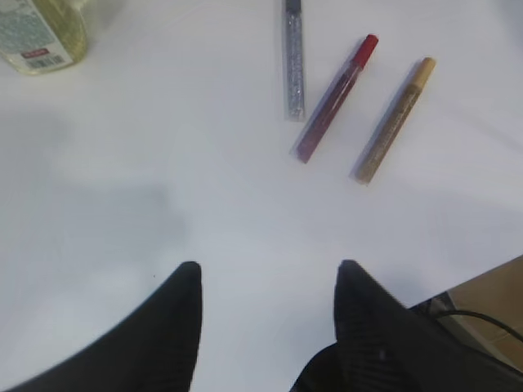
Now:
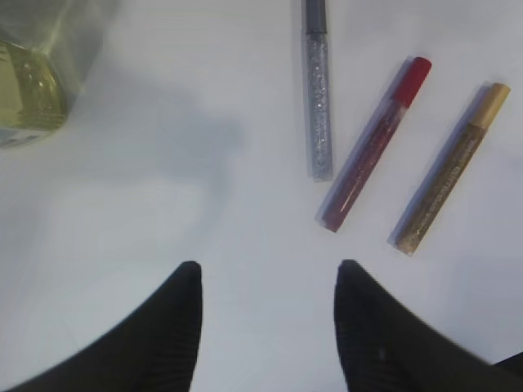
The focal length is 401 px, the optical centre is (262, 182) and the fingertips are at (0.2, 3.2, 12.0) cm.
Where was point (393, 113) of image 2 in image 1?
[351, 72]
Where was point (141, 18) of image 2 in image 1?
out of view
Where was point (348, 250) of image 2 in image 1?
[316, 180]
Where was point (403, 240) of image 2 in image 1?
[361, 170]
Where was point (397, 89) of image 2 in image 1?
[355, 56]
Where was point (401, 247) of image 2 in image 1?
[359, 180]
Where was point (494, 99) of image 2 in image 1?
[425, 67]
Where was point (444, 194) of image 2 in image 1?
[392, 134]
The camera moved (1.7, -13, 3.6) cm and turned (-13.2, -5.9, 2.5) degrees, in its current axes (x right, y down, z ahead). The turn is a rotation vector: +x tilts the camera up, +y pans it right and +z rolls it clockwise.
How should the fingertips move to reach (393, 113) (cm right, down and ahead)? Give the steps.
Match in image 1: (351, 72)
Lens distortion: small
Without the rotation = (351, 72) rotated by (13.2, 5.9, -2.5) degrees = (399, -47)
Disparity in y = -47 - 113 = -160 px
Pixels from centre = -47 - 182 = -229 px
Depth = (focal length * move down - pixels from centre * move ahead) / disparity = (401 * (-13) - (-229) * 3.6) / (-160) = (-5213 - (-824.4)) / (-160) = -4388.6 / (-160) = 27.4 cm
Right of the camera = (x - centre x) * depth / focal length = (393 - 262) * 27.4 / 401 = 9.0 cm
Down from the camera = (y - centre y) * depth / focal length = (113 - 182) * 27.4 / 401 = -4.7 cm
From the fingertips = (right, down, depth) - fingertips = (9.0, -4.7, 27.4) - (0.2, 3.2, 12.0) = (8.8, -7.9, 15.4) cm
Between the fingers? no
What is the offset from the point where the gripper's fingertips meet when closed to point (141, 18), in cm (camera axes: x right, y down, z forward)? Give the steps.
Match in image 1: out of view, so can't triangulate
Depth ~ 27.5 cm
Right of the camera = (x - centre x) * depth / focal length = (141 - 262) * 27.5 / 401 = -8.3 cm
Down from the camera = (y - centre y) * depth / focal length = (18 - 182) * 27.5 / 401 = -11.2 cm
From the fingertips = (right, down, depth) - fingertips = (-8.3, -11.2, 27.5) - (0.2, 3.2, 12.0) = (-8.5, -14.4, 15.5) cm
Between the fingers? no
